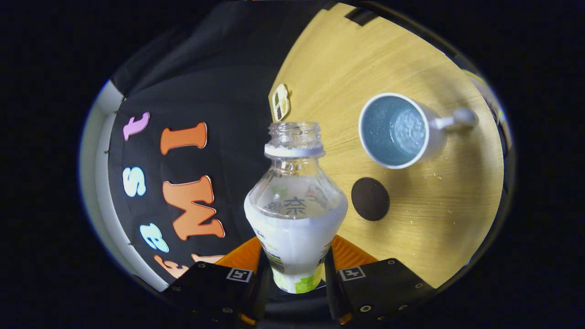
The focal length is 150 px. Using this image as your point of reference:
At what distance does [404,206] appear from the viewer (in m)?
0.221

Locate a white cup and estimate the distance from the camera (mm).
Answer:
[396,130], 203 mm

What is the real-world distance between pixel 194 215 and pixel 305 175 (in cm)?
75.2

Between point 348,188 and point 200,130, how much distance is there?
29.01 inches

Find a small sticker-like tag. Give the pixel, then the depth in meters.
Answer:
[280,102], 0.569 meters

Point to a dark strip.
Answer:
[361,16]

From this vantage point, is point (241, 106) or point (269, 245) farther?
point (241, 106)

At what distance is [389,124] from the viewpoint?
0.199 m

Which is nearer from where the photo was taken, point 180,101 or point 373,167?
point 373,167

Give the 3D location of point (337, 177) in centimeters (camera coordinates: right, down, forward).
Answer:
(10.9, 2.1, 39.0)

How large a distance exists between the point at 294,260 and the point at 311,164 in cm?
7.5

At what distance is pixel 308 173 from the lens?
8.5 cm

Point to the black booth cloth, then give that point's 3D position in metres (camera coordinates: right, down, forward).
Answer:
(215, 82), at (-0.494, -0.613, 0.655)

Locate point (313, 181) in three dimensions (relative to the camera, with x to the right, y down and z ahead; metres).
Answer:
(0.010, 0.007, 0.084)

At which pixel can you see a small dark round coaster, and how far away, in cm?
(370, 198), 29.7 cm

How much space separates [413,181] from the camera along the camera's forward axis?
20.0cm

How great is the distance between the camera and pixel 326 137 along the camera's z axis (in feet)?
1.280

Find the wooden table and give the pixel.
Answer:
[411,59]

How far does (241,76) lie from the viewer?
2.332ft

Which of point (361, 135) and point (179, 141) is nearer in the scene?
point (361, 135)

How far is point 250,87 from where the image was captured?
2.384 feet

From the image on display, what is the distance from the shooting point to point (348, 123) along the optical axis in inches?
12.07

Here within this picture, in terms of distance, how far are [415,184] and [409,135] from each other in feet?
0.314
